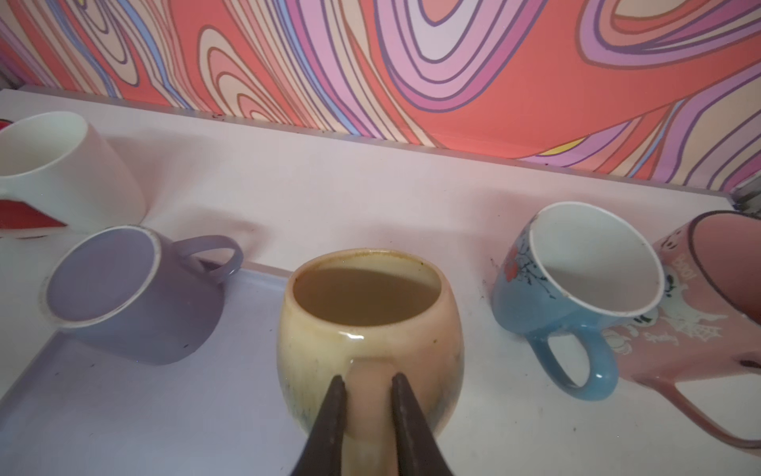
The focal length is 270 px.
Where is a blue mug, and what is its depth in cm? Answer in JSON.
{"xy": [580, 276], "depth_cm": 21.9}
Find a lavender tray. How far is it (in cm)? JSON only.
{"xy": [99, 413], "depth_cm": 21.3}
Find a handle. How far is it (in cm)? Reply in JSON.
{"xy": [188, 246], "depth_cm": 21.4}
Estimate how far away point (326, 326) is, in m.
0.10
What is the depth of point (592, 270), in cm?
20.9
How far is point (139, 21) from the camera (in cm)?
36.5
